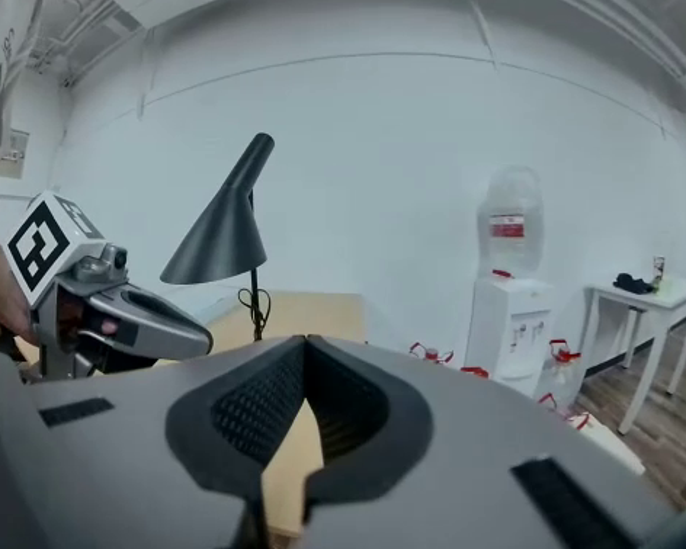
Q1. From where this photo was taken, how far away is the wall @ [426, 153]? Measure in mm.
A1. 1026 mm

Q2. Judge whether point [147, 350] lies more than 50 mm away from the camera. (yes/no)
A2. Yes

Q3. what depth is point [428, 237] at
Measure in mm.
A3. 1113 mm

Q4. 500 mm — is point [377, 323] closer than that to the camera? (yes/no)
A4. No

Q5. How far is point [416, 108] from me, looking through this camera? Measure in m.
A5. 0.975 m

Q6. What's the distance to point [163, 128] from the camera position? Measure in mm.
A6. 1018 mm

